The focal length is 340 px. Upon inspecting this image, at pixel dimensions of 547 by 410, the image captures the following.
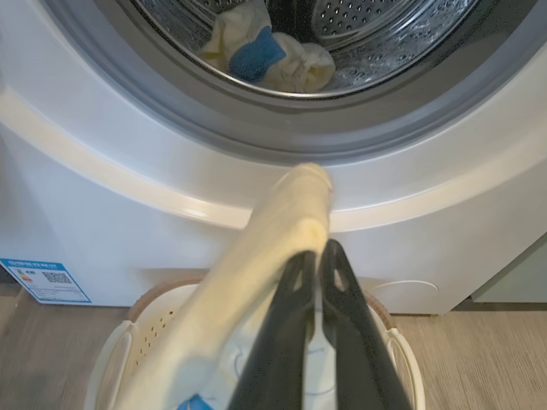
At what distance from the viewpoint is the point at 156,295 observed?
39.0 centimetres

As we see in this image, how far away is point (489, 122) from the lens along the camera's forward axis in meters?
0.251

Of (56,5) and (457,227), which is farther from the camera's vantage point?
(457,227)

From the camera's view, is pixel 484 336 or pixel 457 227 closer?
pixel 457 227

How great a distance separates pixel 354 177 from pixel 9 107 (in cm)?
27.1

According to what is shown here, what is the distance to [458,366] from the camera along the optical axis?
0.497 metres

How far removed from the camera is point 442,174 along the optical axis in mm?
293

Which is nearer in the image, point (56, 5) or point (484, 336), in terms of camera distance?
point (56, 5)

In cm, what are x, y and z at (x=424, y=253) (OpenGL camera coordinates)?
(17.4, -5.7, -37.0)

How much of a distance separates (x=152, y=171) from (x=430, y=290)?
0.381m

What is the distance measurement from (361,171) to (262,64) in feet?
0.710

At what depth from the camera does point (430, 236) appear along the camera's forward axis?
0.343 meters

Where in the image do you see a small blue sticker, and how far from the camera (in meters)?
(45, 279), 0.433 meters

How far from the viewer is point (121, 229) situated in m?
0.348

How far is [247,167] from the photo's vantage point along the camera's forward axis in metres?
0.308

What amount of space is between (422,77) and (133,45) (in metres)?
0.223

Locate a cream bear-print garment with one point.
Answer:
(266, 249)

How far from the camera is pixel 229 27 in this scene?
1.469 ft

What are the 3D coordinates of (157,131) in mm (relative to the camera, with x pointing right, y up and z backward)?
(-91, 58, -280)
